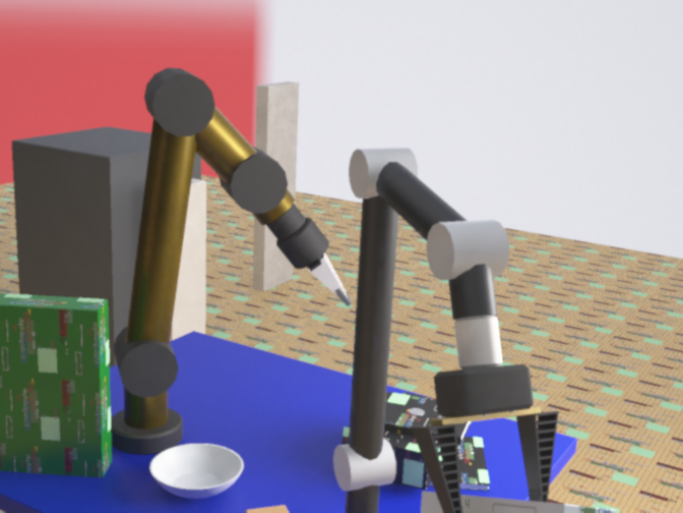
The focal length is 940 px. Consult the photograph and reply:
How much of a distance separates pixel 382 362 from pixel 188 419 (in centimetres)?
59.3

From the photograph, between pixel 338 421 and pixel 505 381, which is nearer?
pixel 505 381

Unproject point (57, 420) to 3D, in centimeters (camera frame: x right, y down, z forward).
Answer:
(-43.2, 25.0, 142.4)

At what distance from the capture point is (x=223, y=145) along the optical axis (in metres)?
1.461

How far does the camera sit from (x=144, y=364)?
58.61 inches

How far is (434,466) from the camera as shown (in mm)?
909

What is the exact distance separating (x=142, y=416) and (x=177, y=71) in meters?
0.556

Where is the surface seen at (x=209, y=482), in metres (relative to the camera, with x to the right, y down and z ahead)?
(-0.202, 0.347, 1.444)

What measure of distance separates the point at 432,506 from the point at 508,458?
0.601 meters

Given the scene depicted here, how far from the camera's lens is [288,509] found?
4.563ft

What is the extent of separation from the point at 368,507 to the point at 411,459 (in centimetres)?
21.8

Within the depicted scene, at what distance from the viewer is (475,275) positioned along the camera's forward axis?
3.115 feet

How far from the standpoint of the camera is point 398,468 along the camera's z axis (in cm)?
145.1

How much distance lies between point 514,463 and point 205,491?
52.0cm

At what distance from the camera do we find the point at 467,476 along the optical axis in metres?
1.490

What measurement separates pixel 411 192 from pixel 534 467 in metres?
0.318

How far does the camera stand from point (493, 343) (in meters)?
0.945

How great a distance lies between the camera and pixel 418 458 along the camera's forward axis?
1434 mm

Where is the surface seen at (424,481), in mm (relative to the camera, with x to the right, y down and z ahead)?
(126, 342, 1440)

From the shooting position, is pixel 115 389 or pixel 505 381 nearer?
pixel 505 381
